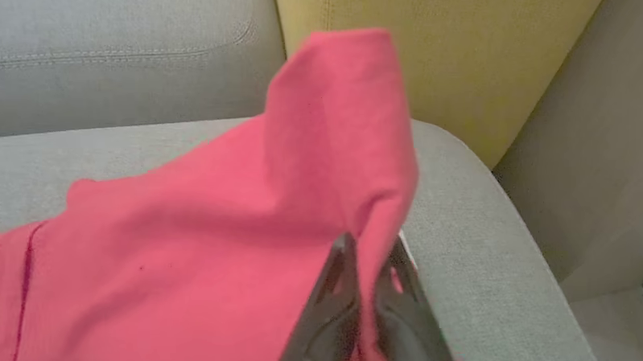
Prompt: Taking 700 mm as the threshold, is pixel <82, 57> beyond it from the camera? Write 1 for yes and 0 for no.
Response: 0

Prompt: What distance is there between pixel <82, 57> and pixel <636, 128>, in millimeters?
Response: About 561 mm, straight-line.

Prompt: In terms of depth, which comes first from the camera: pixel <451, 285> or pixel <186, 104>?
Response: Pixel <451, 285>, I think.

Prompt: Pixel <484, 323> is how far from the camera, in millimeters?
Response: About 230 mm from the camera.

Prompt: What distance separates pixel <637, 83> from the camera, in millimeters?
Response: About 368 mm.

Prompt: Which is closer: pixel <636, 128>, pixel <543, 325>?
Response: That would be pixel <543, 325>.

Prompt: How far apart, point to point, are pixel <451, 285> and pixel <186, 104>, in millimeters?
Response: The distance is about 348 mm.

